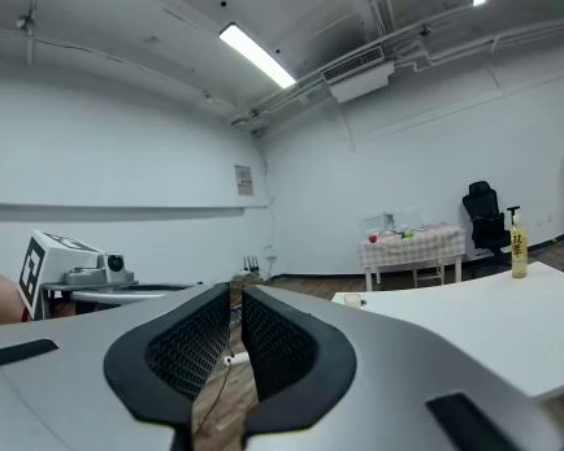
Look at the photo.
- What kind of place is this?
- It is an indoor room with white walls and a wood-look floor.
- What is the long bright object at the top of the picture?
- It is a ceiling light.
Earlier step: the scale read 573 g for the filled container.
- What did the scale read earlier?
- The scale read 573 g.
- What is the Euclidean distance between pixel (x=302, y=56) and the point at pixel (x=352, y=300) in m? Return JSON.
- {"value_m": 3.10}
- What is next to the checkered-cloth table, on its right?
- A black office chair.
